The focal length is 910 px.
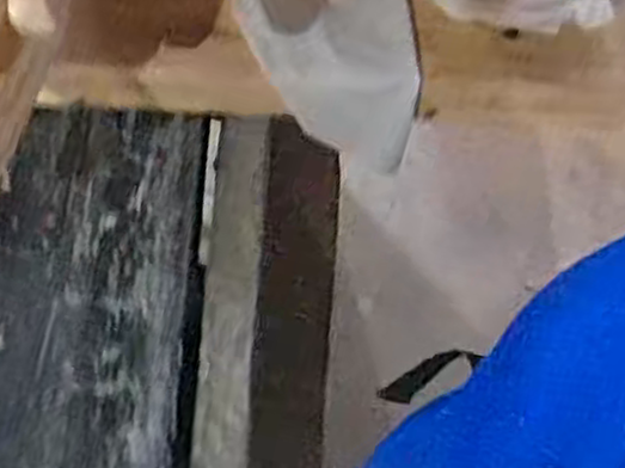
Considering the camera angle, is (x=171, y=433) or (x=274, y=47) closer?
(x=171, y=433)

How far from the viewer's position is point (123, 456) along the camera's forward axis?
2.300ft

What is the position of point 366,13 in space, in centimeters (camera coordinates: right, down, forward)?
(4.8, -19.9, 82.7)

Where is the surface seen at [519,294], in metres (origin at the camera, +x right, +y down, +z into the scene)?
(0.351, 0.103, 1.578)

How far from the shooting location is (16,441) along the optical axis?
27.56 inches

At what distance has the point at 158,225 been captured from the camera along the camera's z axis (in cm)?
80.8

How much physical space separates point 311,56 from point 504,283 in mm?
870

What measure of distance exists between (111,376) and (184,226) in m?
0.16

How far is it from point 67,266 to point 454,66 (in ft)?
1.29

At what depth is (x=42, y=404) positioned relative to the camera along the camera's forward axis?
0.72m

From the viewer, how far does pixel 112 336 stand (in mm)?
750

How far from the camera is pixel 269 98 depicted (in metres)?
0.84

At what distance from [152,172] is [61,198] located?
3.41 inches

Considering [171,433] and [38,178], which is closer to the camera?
[171,433]

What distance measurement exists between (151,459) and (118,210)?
0.751 ft

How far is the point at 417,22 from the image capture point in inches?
33.13

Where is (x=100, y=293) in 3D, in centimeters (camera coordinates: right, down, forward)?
(-18.3, 5.1, 77.1)

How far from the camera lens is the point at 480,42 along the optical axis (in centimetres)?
84.5

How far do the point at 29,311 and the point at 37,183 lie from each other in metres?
0.12

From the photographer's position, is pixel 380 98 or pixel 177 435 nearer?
pixel 177 435

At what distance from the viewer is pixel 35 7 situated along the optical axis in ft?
1.72
